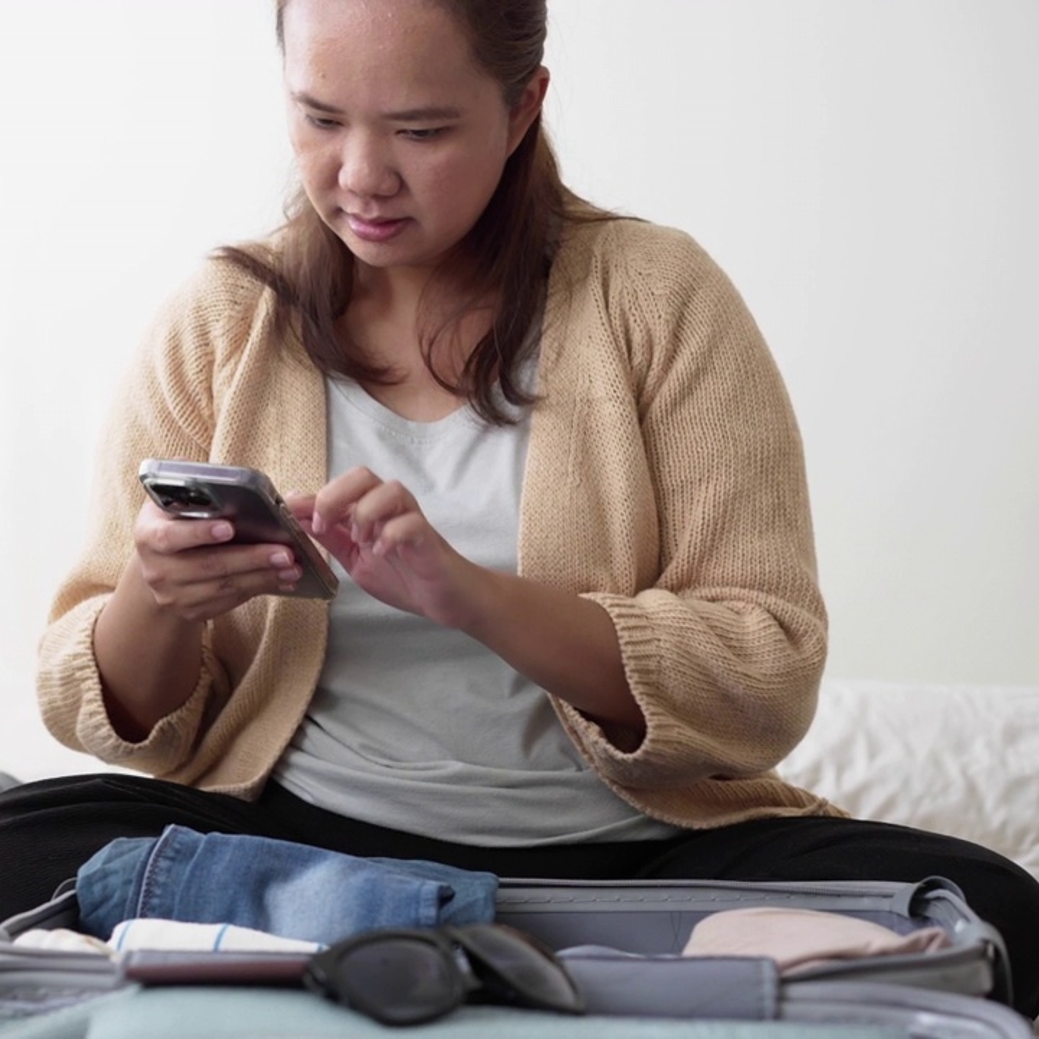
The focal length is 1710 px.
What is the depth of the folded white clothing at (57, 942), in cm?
79.2
